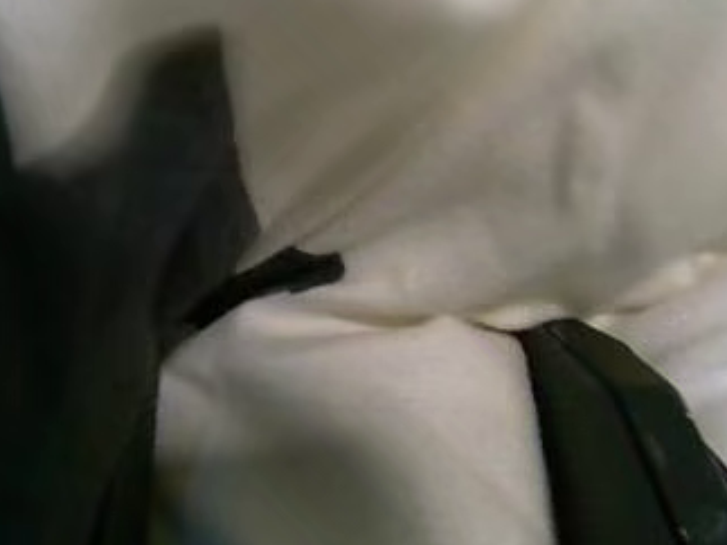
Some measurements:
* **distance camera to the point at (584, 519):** 0.08 meters
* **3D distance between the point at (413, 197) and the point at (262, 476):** 0.03 meters
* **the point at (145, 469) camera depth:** 0.08 meters
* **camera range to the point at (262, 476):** 0.09 meters
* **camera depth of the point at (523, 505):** 0.08 meters
